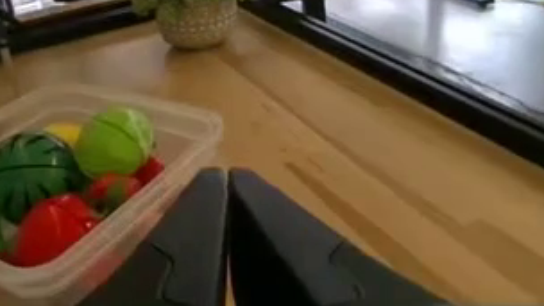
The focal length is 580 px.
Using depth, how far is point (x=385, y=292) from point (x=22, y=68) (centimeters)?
The vector from point (x=385, y=292) to point (x=22, y=68) has a length of 63.7 centimeters.

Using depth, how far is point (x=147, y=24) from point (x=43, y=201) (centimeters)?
The vector from point (x=147, y=24) to point (x=43, y=201) has a length of 45.1 centimeters.

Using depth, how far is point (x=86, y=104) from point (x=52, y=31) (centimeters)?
The vector from point (x=86, y=104) to point (x=52, y=31) has a length of 32.4 centimeters.

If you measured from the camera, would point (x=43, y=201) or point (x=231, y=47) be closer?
Comparing point (x=43, y=201) with point (x=231, y=47), the nearer to the camera is point (x=43, y=201).

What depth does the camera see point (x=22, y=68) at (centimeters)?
Looking through the camera, point (x=22, y=68) is about 62.4 centimeters away.

